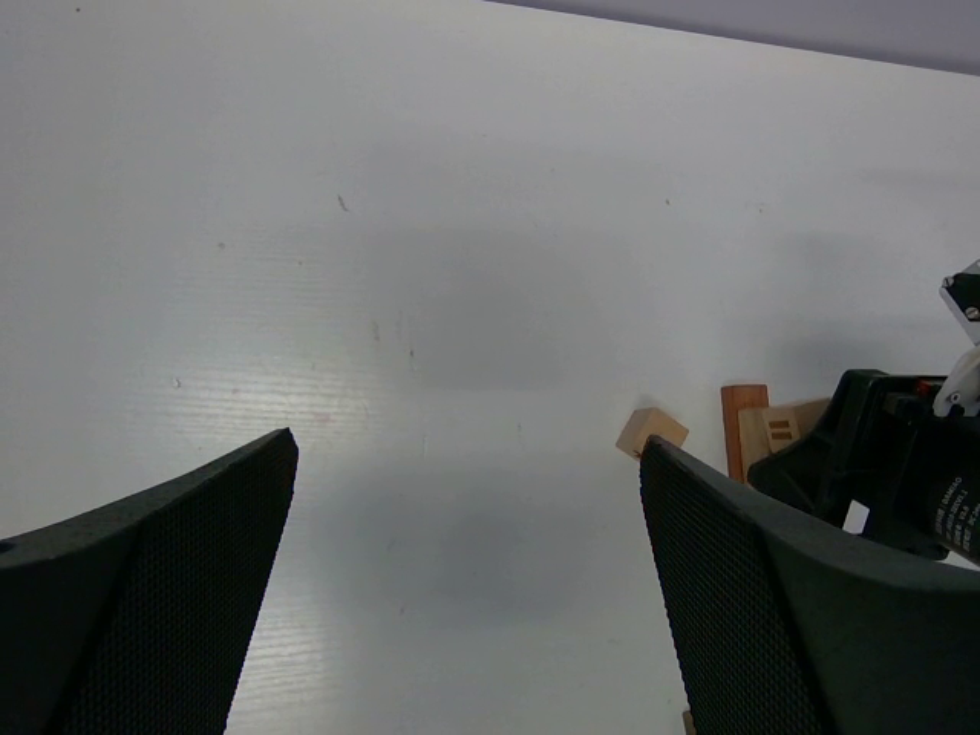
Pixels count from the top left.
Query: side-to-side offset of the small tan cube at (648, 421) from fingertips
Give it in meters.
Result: right 0.109 m
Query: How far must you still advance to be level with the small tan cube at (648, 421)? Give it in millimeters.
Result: about 145 mm
